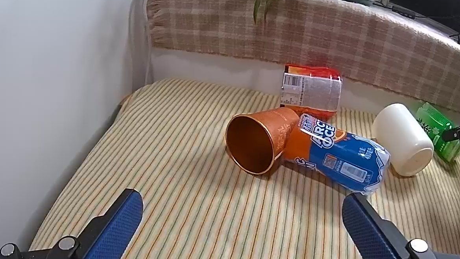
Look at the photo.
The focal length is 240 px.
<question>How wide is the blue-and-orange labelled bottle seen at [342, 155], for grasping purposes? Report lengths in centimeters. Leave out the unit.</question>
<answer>5.7</answer>
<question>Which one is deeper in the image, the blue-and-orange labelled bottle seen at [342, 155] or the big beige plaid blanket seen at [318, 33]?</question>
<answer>big beige plaid blanket</answer>
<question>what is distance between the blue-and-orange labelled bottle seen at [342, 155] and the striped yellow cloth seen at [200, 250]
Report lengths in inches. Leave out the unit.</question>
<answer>7.1</answer>
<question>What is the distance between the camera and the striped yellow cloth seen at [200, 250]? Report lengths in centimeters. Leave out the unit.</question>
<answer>20.7</answer>
